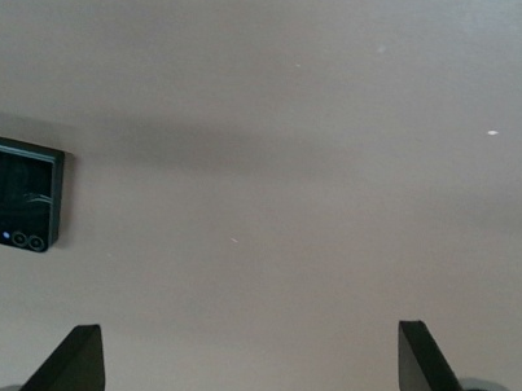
<question>Is the phone leftward or rightward of the gripper?</question>
<answer>left</answer>
<question>Estimate the distance from the camera to the phone. (in mm) No need to be exact.</question>
<answer>373</answer>
